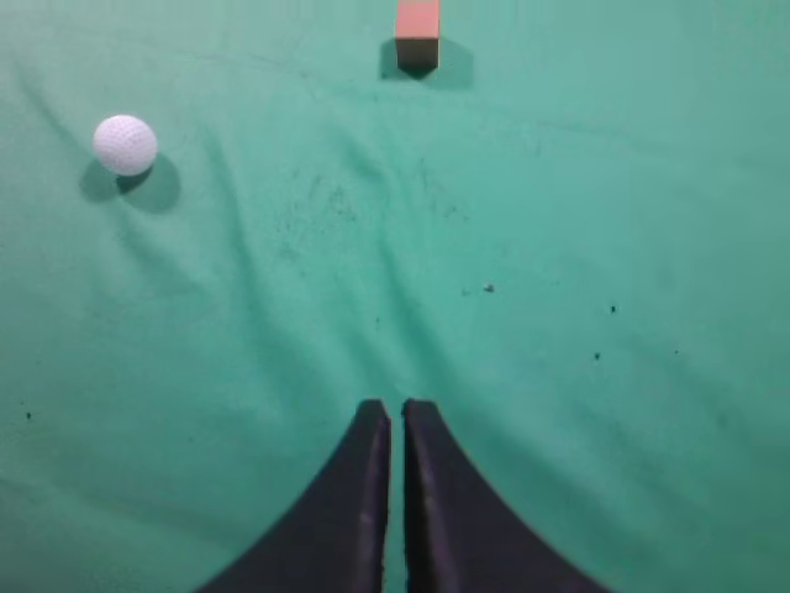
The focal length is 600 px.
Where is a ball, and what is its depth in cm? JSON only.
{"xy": [125, 143], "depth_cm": 39.7}
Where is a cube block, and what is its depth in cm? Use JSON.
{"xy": [417, 33], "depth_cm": 42.3}
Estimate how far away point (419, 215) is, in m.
0.408
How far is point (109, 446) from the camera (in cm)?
36.5
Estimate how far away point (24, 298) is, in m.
0.403
